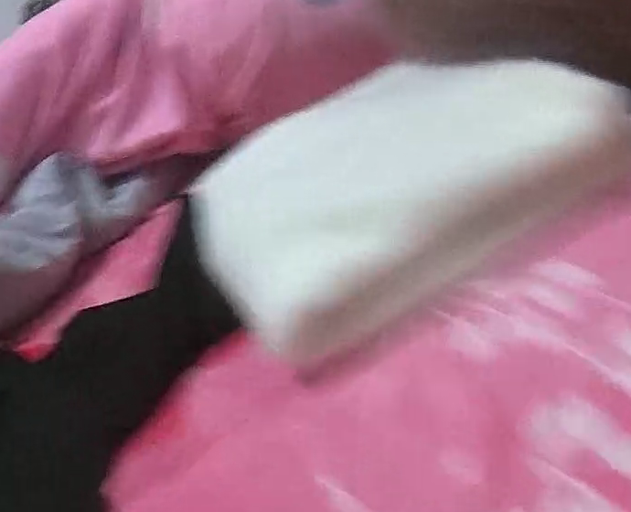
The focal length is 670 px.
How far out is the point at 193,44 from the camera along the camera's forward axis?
2.017ft

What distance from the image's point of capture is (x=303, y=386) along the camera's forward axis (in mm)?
293

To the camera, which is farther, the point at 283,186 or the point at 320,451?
the point at 283,186

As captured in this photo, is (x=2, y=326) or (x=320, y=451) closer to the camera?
(x=320, y=451)

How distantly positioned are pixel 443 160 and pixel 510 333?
0.090 m

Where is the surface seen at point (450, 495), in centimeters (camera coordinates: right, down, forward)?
(4.5, 7.2, 20.3)

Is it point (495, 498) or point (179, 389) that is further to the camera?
point (179, 389)

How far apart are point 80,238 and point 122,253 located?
0.144 ft

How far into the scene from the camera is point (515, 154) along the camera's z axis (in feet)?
0.965

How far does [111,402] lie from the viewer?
35.4 centimetres

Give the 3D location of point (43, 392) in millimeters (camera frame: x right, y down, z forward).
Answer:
(-167, 83, 392)

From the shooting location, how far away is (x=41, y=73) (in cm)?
61.0

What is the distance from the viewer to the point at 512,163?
294 millimetres

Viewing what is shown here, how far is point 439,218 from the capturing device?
0.293m

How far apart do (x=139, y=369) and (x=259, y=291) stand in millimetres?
109

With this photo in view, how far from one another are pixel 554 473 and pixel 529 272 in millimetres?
107

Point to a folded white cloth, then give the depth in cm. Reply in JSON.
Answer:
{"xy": [396, 200], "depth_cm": 30.1}

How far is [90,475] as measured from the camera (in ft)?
0.997

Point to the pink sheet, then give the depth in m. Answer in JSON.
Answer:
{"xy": [524, 493], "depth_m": 0.189}
